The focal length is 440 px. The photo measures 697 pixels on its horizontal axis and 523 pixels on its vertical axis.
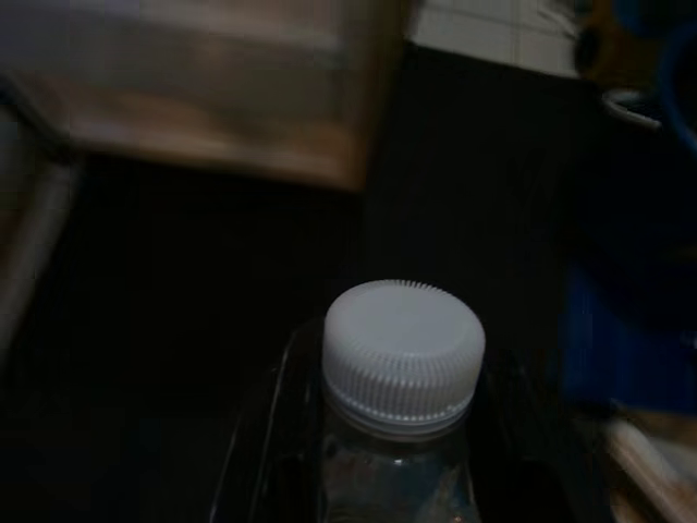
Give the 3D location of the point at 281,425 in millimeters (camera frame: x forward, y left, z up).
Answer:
(66, 10, -26)

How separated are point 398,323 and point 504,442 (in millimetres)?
24

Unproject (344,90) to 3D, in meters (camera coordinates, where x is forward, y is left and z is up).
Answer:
(0.360, 0.005, 0.134)

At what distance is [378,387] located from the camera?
0.217 feet

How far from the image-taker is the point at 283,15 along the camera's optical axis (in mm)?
304

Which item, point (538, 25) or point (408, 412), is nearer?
point (408, 412)

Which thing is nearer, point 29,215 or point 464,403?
point 464,403

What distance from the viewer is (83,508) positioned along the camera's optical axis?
0.41 m

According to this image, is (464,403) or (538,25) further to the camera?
(538,25)

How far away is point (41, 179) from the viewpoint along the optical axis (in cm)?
51.3

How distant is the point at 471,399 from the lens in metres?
0.07

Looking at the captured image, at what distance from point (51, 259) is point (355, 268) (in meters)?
0.34

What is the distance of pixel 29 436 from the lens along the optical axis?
432 millimetres

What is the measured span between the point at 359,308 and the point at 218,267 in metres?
0.46

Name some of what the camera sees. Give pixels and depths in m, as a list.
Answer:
- white ribbed cap [403,349]: 0.068 m

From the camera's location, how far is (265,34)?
0.32m

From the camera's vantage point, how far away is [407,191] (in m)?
0.56
